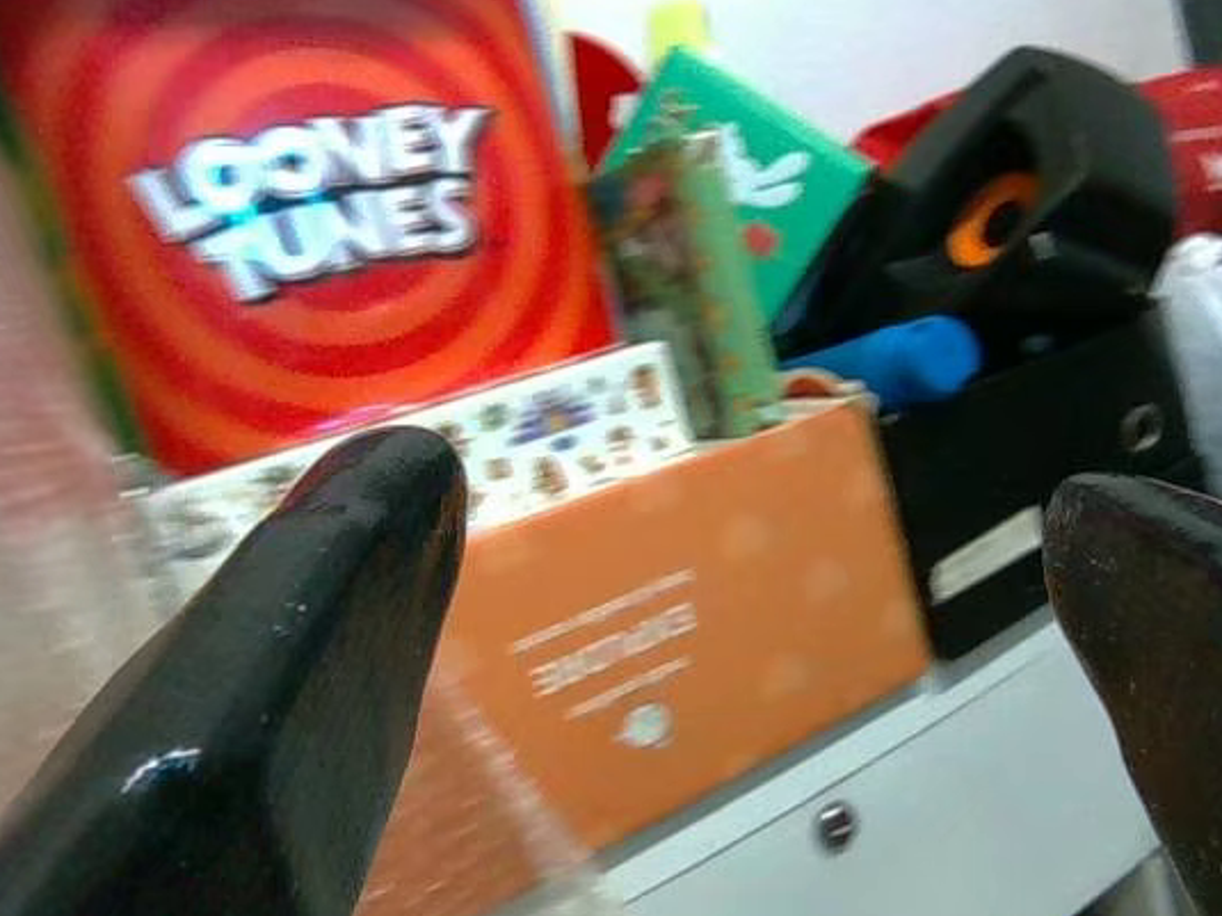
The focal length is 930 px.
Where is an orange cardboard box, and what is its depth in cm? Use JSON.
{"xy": [654, 633], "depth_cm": 37.6}
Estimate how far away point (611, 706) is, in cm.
36.8
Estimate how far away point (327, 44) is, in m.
0.380
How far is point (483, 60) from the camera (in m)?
0.407
